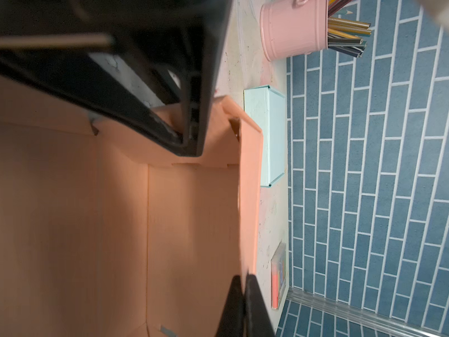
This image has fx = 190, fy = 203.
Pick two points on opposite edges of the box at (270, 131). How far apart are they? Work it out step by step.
Real span ~ 16.8 cm
Edge pixels: (261, 86), (280, 177)
Span in pixels = sqrt((280 - 261)**2 + (177 - 86)**2) = 93 px
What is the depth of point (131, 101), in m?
0.07
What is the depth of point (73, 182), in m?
0.12
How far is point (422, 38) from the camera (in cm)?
44.2
